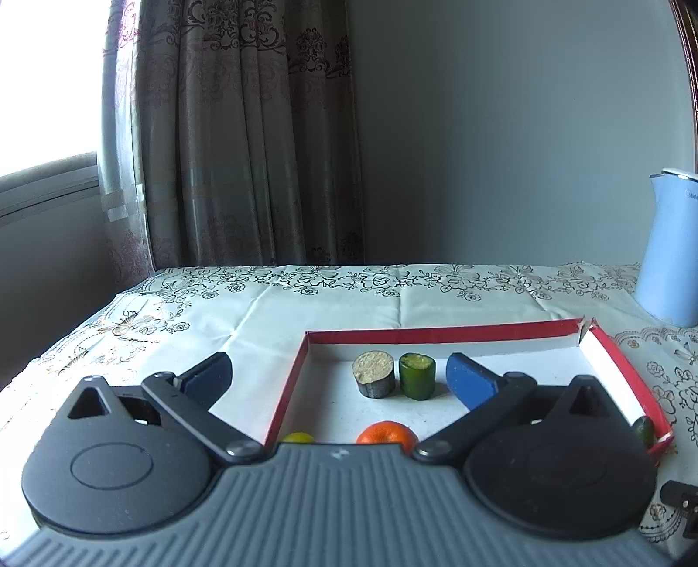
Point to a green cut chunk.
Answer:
[417, 374]

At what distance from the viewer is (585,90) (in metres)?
0.659

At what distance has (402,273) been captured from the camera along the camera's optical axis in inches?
20.89

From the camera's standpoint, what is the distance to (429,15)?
2.798 ft

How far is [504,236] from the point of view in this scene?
0.985m

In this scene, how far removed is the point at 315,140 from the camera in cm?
105.4

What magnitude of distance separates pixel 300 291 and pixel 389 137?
0.857 meters

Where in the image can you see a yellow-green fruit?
(298,437)

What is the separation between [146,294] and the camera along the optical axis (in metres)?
0.495

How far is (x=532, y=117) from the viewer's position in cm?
80.3

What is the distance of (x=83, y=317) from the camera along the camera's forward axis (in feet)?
2.046

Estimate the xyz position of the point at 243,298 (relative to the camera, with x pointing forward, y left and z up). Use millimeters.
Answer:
(465, 142, -33)

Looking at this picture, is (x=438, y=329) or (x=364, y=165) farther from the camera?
(x=364, y=165)

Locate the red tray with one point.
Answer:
(441, 334)

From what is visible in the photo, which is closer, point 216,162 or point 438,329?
point 438,329

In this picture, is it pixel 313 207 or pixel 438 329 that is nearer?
pixel 438 329

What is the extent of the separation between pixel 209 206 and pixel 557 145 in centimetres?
101.0

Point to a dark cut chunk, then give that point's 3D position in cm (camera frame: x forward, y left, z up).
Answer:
(374, 374), at (25.9, -2.9, -8.2)

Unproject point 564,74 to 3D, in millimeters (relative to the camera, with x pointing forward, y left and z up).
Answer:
(681, -701, 629)

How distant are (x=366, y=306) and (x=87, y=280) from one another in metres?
0.690

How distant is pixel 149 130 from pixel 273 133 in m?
0.360
